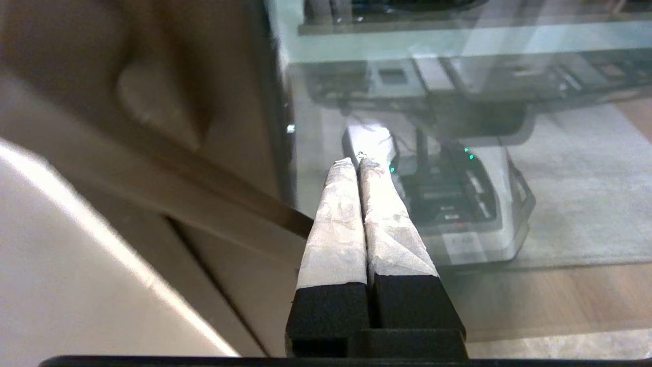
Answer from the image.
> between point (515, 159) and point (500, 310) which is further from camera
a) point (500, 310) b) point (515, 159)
b) point (515, 159)
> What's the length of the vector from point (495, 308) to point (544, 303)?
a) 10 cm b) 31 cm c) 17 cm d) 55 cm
c) 17 cm
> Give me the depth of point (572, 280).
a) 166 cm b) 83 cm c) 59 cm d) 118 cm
d) 118 cm
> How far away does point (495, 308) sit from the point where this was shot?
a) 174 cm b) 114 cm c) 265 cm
b) 114 cm
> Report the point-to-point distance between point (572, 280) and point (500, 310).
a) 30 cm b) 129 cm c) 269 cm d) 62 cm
a) 30 cm
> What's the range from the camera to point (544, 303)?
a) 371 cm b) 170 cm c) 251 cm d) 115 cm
d) 115 cm
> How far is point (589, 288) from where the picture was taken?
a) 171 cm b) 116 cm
b) 116 cm
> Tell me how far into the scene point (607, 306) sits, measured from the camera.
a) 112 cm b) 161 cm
a) 112 cm
